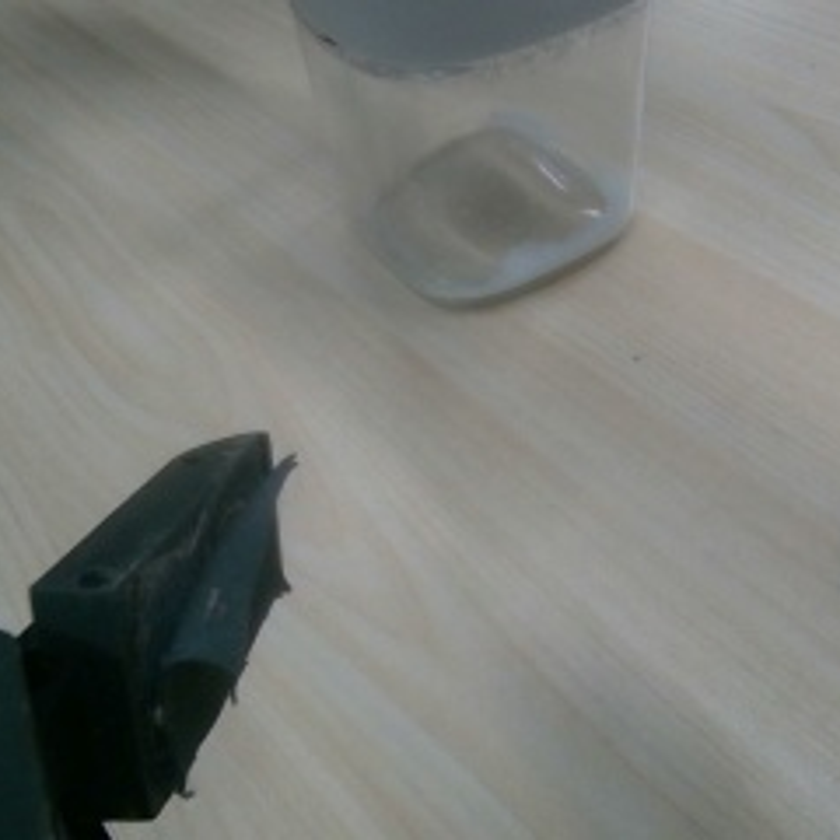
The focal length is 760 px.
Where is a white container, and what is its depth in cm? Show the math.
Location: (439, 113)
Endpoints: (337, 152), (635, 152)
Apparent size = 635 - 337 = 298 px
Actual size ~ 9.5 cm
Distance from the camera = focal length * actual size / apparent size = 760 * 9.5 / 298 = 24.2 cm
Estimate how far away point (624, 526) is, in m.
0.16
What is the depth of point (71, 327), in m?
0.21
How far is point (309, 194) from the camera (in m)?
0.23
